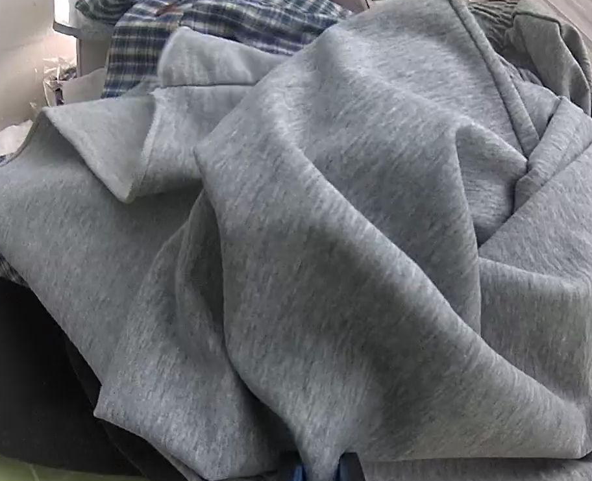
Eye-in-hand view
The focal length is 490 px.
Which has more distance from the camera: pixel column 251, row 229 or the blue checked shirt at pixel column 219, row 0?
blue checked shirt at pixel column 219, row 0
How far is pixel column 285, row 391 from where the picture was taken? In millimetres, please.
137
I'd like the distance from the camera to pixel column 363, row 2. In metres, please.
0.475
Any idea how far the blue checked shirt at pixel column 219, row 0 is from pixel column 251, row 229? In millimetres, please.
164
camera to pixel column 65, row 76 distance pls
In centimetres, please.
48.6
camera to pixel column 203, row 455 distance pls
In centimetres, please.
14.1
